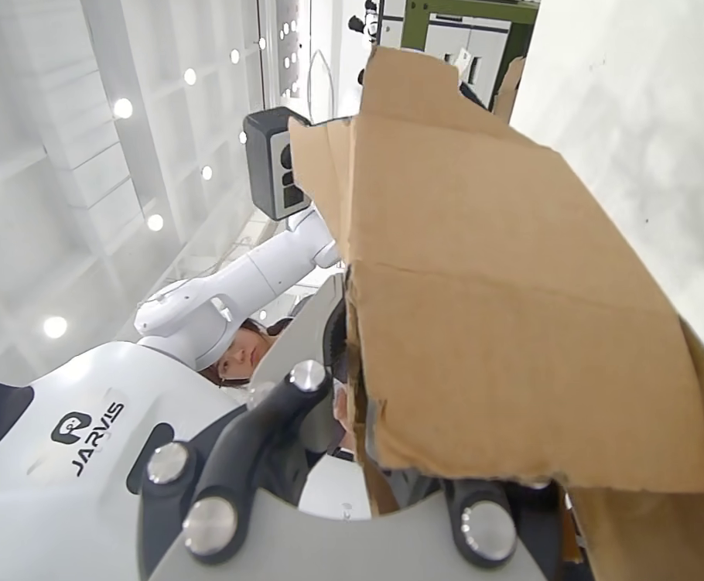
how far between the point at (x=602, y=185) and the point at (x=523, y=322)
I need it in cm.
As the crow flies, the point at (x=602, y=185) to the point at (x=523, y=322) is 31.3 centimetres.
Which is closest to the camera between the point at (x=602, y=185) and the point at (x=523, y=322)?
The point at (x=602, y=185) and the point at (x=523, y=322) differ in depth, and the closer of them is the point at (x=523, y=322).
How distant is the point at (x=299, y=376) from the point at (x=85, y=53)? I need it in cm.
The real-world distance between the point at (x=85, y=53) and the point at (x=299, y=376) is approximately 560.8 centimetres.
